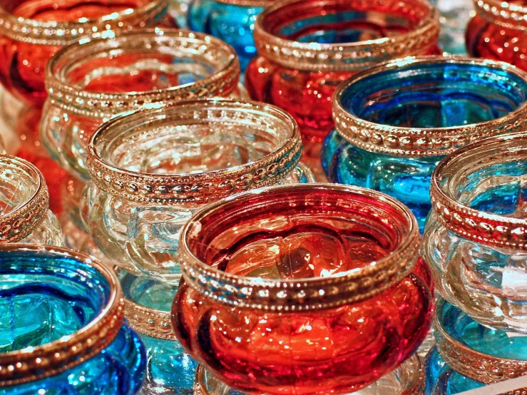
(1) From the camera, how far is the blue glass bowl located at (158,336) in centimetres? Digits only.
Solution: 52.2
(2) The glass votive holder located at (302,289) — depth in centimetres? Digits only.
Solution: 41.1
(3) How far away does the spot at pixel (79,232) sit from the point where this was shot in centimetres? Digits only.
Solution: 61.5
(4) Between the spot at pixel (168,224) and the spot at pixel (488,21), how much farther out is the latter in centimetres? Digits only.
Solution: 15.1
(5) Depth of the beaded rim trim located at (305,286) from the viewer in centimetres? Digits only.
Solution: 41.1
